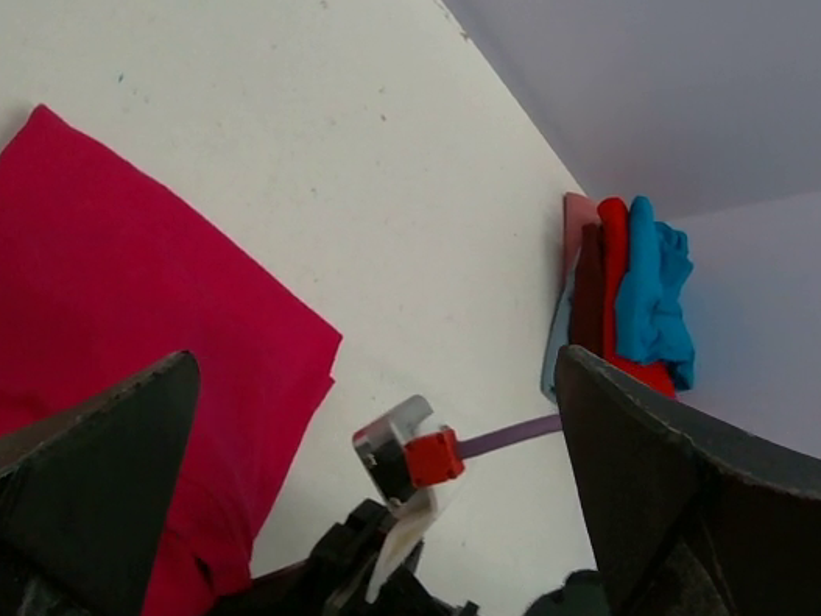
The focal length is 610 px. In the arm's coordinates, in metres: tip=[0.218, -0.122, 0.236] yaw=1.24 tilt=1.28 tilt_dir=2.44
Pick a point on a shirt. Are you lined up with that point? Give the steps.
Shirt: pixel (91, 289)
Spot straight below the gripper: (20, 392)
Offset right in the picture ~ 0.027 m
Offset up in the picture ~ 0.055 m
Picture right, in the arm's axes = (cos(yaw), sin(yaw)) = (cos(1.24), sin(1.24)) = (0.325, 0.946)
Picture up, in the arm's axes = (-sin(yaw), cos(yaw)) = (-0.946, 0.325)
Move = offset right * picture right + offset up * picture up = 0.027 * (0.325, 0.946) + 0.055 * (-0.946, 0.325) = (-0.043, 0.043) m
New position = tip + move = (0.218, -0.122) + (-0.043, 0.043) = (0.175, -0.079) m
Distance to move = sqrt((-0.043)**2 + 0.043**2) = 0.061 m
Lined up (within 0.02 m)? 0.061 >= 0.02, so no
